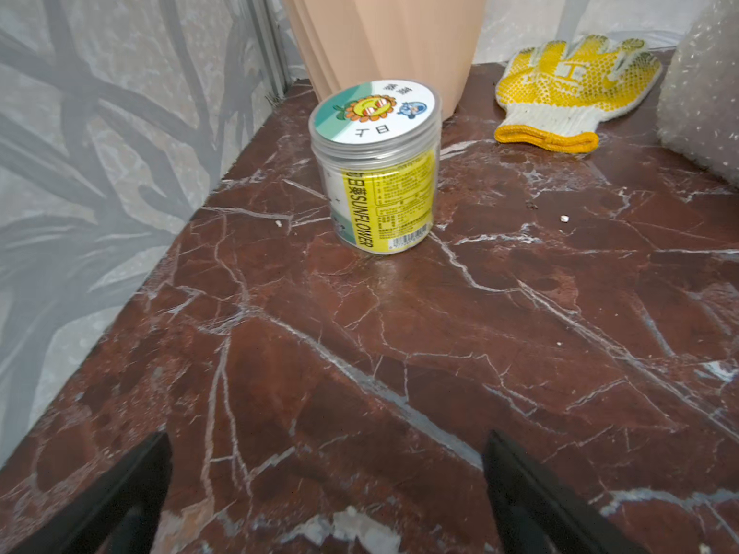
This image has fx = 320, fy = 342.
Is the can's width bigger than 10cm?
No.

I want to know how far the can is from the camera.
Approx. 18.6cm.

